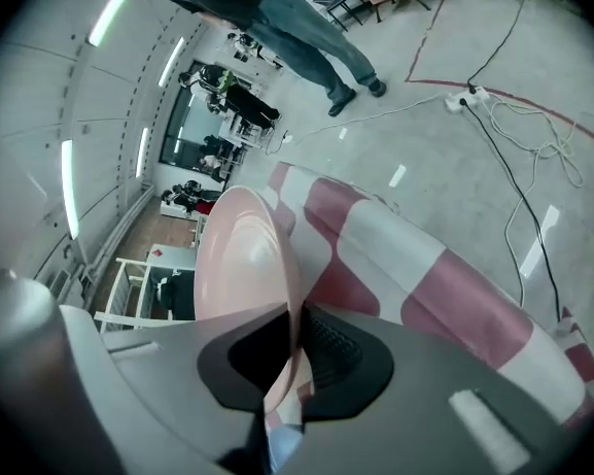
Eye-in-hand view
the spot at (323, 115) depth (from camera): 119.4 cm
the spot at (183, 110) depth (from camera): 332.2 cm
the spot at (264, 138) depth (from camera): 247.2 cm
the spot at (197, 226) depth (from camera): 399.7 cm
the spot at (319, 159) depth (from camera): 118.8 cm
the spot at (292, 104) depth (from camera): 174.8 cm
